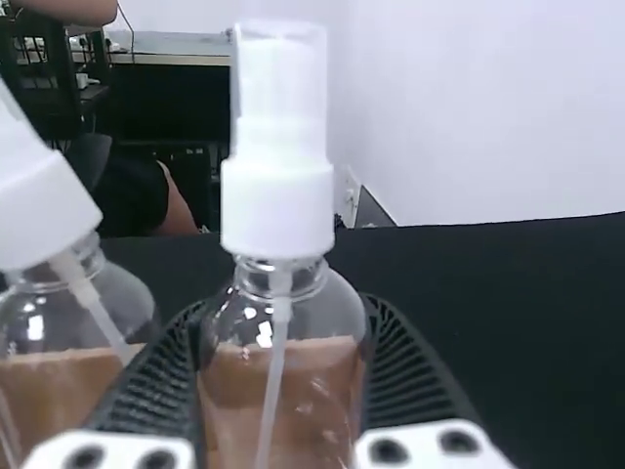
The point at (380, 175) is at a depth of 1147 mm.
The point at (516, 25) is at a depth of 646 mm.
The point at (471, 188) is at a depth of 781 mm.
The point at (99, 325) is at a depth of 113 mm.
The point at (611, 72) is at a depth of 503 mm.
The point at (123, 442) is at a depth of 76 mm.
